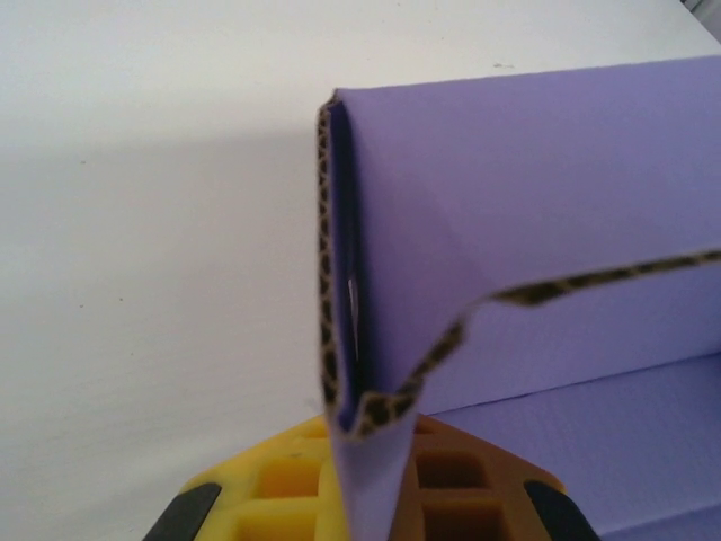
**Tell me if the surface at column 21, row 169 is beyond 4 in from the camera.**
Yes

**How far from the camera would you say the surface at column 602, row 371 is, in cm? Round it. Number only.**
14

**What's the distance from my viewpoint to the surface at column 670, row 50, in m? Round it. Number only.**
0.50

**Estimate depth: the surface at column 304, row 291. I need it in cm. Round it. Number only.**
23

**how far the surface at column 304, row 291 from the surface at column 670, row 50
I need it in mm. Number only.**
535

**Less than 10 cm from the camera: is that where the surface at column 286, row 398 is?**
No

